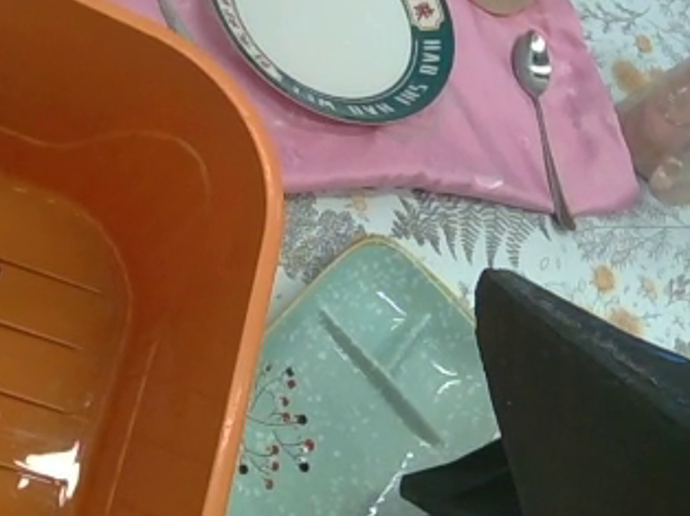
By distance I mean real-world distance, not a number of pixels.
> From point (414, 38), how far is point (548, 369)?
55 cm
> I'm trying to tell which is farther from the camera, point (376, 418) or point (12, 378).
point (376, 418)
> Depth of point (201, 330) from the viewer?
35 cm
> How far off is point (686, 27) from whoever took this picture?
85 cm
